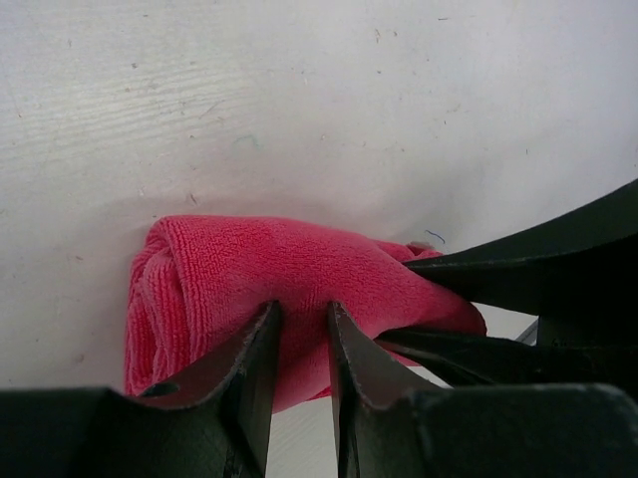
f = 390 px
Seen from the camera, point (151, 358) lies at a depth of 5.4 in.
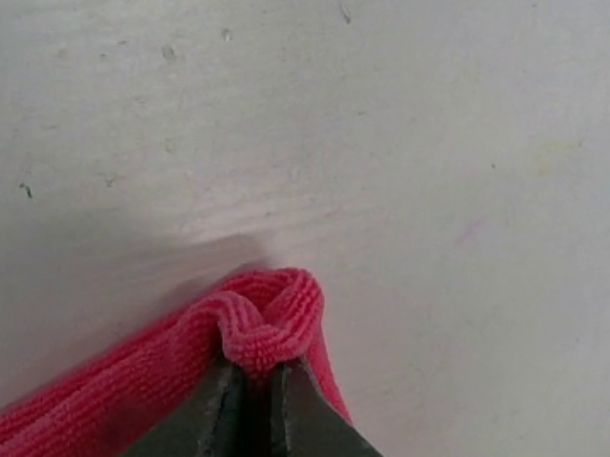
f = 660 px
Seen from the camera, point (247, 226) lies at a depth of 6.2 in.
